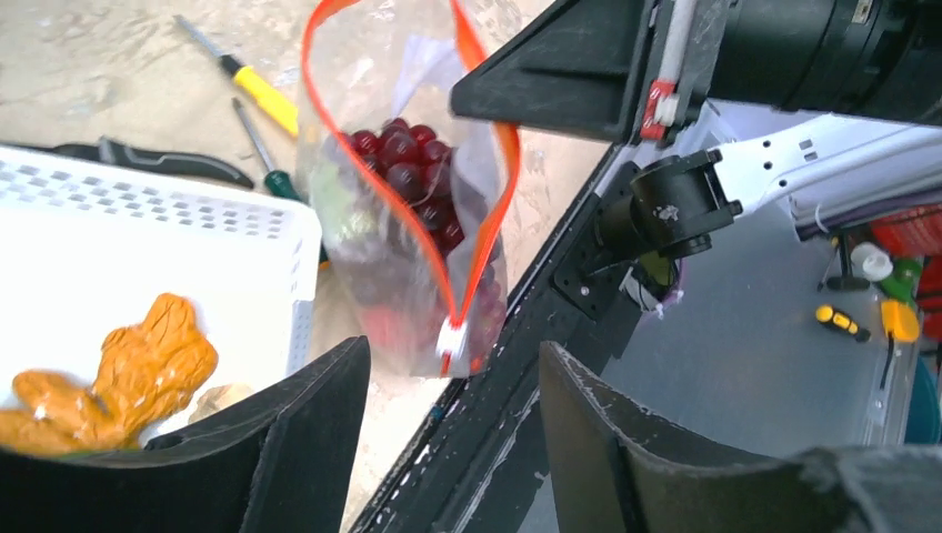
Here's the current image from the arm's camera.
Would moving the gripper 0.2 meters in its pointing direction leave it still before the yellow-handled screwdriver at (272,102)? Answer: Yes
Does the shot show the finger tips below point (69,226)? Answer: Yes
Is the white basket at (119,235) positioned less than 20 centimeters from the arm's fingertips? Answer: No
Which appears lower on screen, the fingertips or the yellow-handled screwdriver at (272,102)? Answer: The fingertips
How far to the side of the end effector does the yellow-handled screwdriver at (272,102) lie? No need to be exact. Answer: Left 0.16 meters
